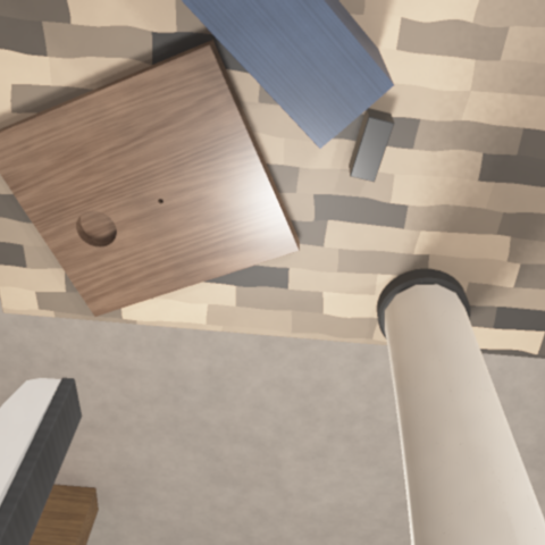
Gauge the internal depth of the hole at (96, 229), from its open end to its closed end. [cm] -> 1.3
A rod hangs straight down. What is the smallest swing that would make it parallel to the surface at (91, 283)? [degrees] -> 90
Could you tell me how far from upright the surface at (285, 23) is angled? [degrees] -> 90
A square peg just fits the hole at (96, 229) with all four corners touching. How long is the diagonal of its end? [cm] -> 3.8
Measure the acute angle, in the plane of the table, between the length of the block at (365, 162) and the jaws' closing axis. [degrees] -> 80
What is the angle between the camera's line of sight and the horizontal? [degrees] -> 59
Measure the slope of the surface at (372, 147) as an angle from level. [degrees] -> 0
